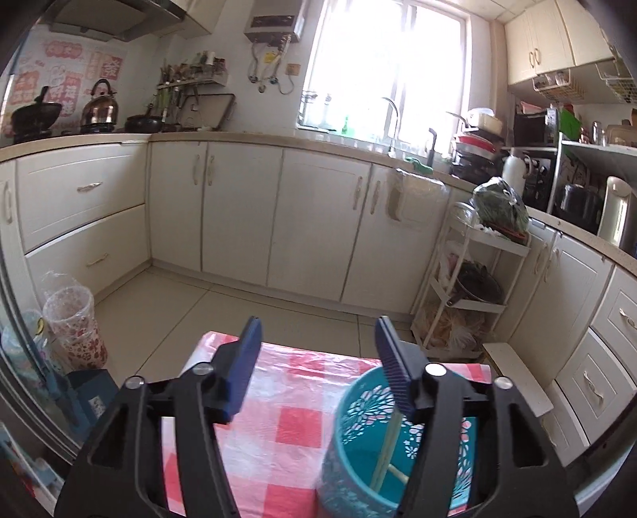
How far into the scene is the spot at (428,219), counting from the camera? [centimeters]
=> 88.6
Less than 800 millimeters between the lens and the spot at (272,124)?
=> no
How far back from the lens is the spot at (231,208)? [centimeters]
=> 105.3
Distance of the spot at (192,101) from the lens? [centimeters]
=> 121.5
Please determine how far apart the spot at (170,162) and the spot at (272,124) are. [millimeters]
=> 693
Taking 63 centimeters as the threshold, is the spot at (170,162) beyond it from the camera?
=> yes
